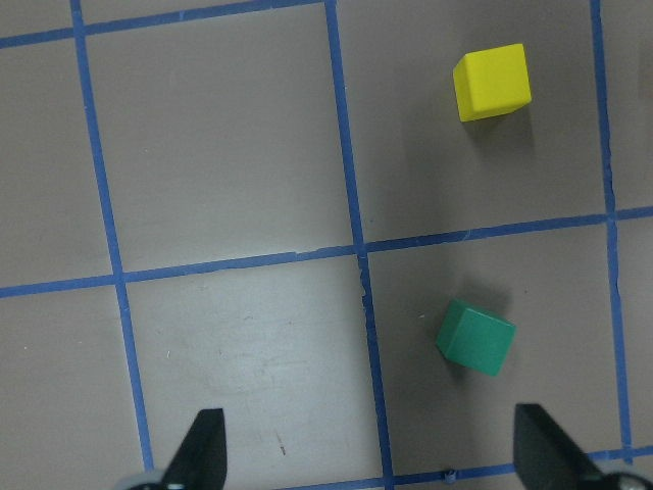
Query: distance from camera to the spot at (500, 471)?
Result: 47.6 cm.
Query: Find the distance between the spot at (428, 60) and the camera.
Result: 44.3 cm.
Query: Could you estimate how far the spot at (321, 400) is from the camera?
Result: 47.3 cm.
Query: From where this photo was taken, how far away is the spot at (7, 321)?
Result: 47.1 cm.
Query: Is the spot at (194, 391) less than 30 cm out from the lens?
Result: No.
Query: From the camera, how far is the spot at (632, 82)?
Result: 44.2 cm.
